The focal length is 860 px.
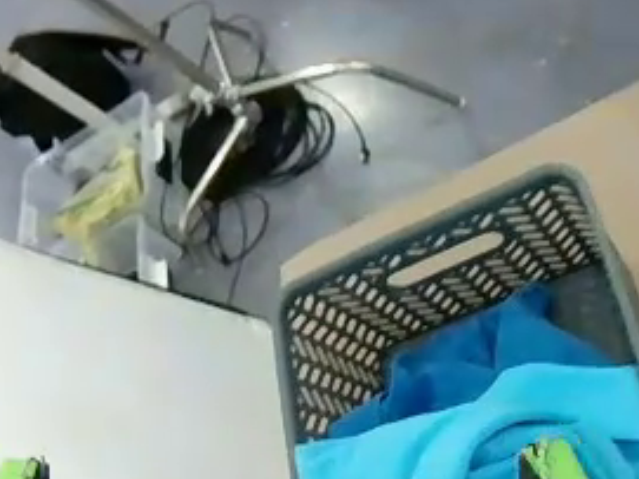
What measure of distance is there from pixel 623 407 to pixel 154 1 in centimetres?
257.0

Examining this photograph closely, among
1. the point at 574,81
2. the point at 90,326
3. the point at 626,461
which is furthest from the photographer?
the point at 574,81

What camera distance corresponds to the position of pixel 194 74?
73.27 inches

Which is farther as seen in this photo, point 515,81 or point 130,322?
point 515,81

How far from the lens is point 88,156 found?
2.441m

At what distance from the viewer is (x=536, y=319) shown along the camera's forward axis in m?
0.522

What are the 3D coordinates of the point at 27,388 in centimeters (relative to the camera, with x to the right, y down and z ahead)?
(-39.1, 19.9, 109.1)

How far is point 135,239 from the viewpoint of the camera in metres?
2.088

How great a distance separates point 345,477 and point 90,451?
2.422 feet

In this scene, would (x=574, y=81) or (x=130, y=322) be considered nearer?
(x=130, y=322)

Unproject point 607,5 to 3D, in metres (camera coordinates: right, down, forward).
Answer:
(0.608, -0.492, 1.696)

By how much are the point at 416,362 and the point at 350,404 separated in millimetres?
55

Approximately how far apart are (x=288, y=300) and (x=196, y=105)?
5.991 ft

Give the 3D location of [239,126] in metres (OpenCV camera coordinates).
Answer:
(-0.191, -0.269, 2.024)

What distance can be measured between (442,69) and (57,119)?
117.2 cm

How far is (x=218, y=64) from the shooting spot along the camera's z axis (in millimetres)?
2315

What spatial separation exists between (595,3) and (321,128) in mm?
714

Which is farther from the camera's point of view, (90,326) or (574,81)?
(574,81)

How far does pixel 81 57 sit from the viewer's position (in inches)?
95.34

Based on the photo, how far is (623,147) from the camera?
59.8cm

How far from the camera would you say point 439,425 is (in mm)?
382

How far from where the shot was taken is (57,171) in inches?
100.09

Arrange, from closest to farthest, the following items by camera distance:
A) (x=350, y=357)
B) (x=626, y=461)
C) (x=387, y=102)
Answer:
1. (x=626, y=461)
2. (x=350, y=357)
3. (x=387, y=102)
